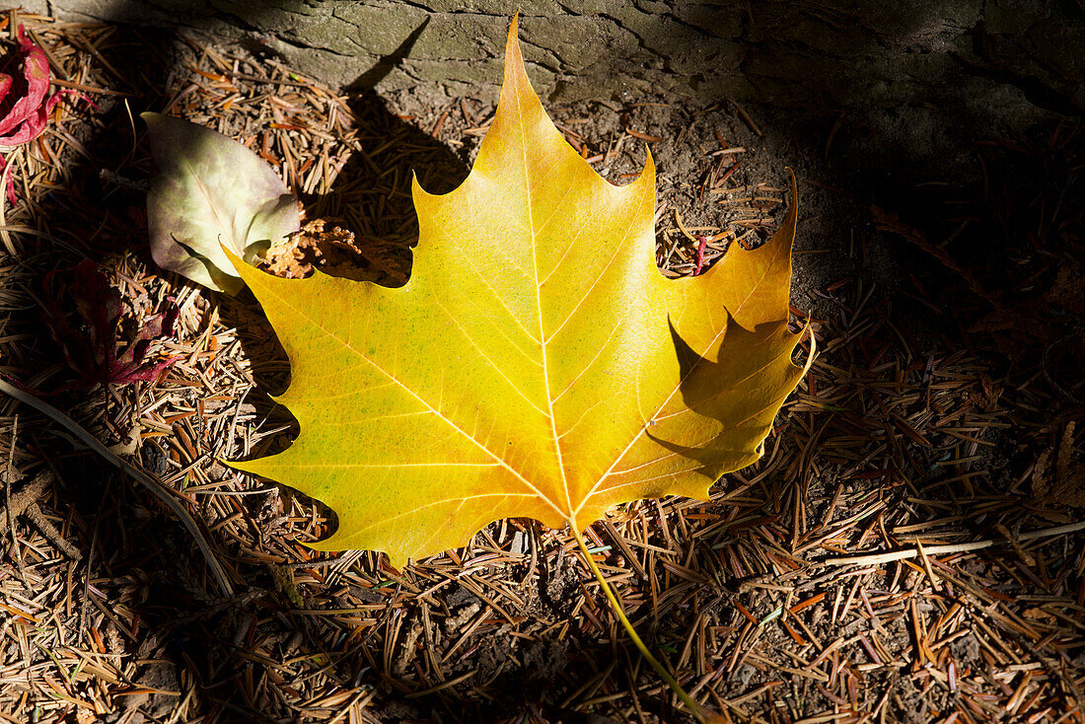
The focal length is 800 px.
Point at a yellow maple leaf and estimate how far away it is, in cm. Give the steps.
Location: (525, 356)
Opposite edges: (235, 465), (785, 287)
Span in the image = √((785 − 235)² + (465 − 287)²) = 578 px
True span ≈ 15.5 cm
Distance from the camera = focal length × true span ÷ span in the image = 800 × 15.5 ÷ 578 = 21.5 cm
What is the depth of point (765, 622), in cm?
23.0
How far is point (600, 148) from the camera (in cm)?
28.3
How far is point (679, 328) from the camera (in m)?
0.21
